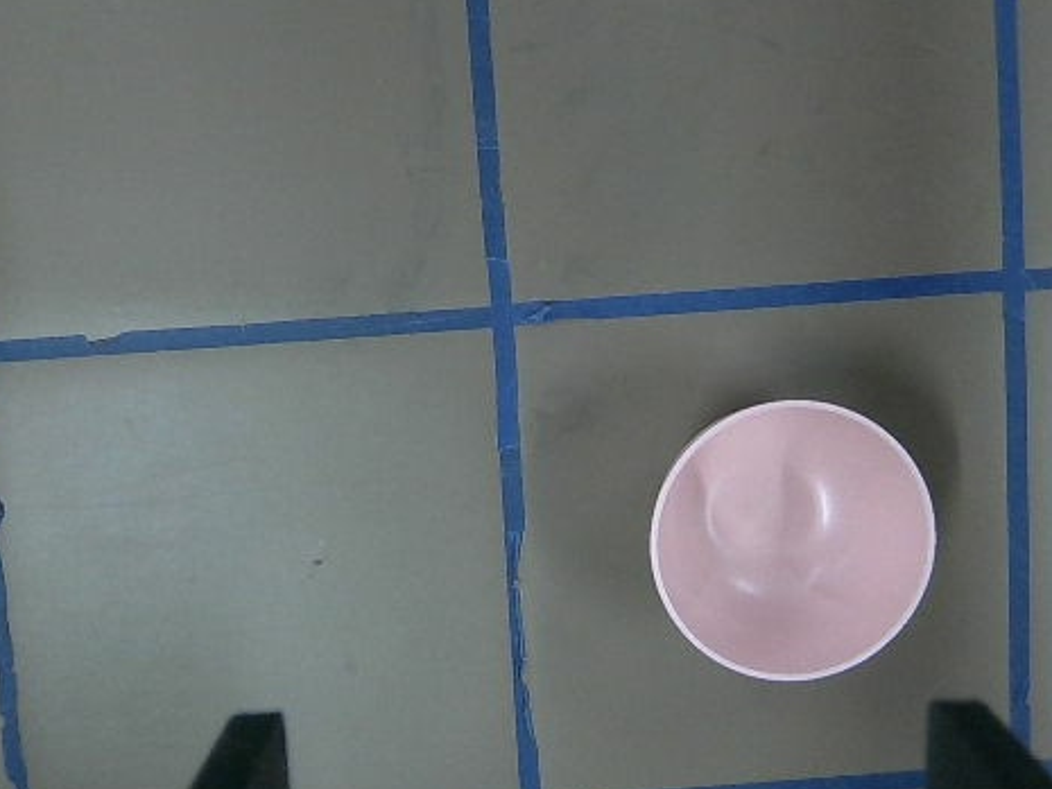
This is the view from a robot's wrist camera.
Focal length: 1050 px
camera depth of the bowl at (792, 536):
0.48 metres.
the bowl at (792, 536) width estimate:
0.12 metres.
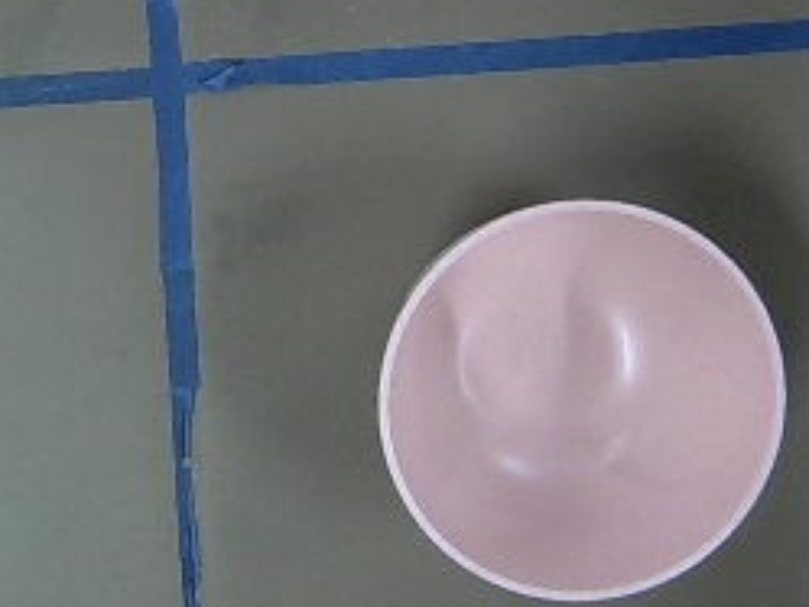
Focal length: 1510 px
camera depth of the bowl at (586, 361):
0.48 metres.
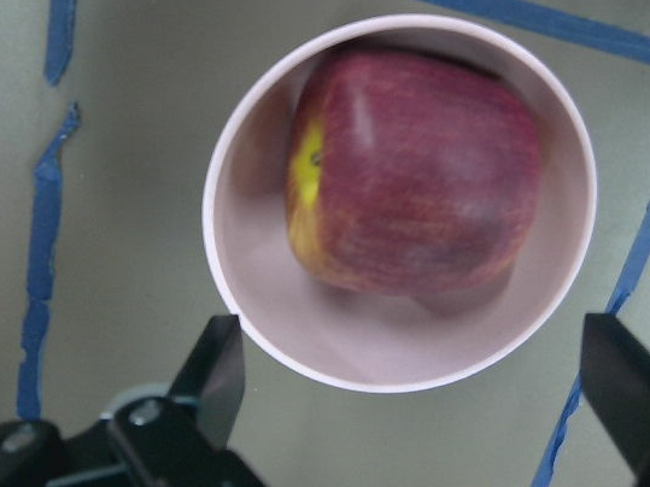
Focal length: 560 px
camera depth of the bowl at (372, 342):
0.21 metres.
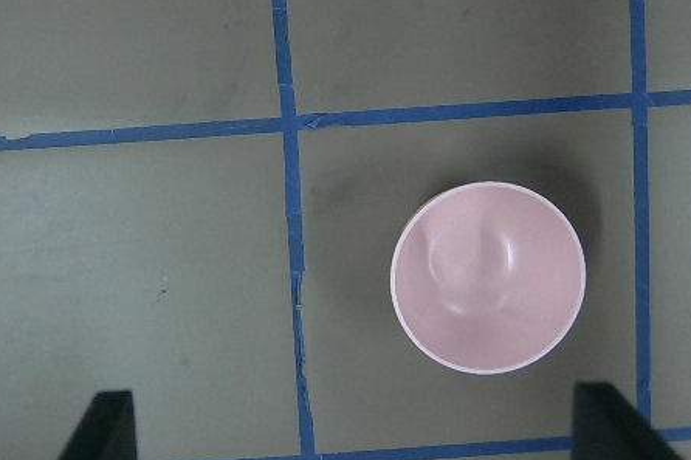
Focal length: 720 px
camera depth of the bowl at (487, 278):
0.48 metres.
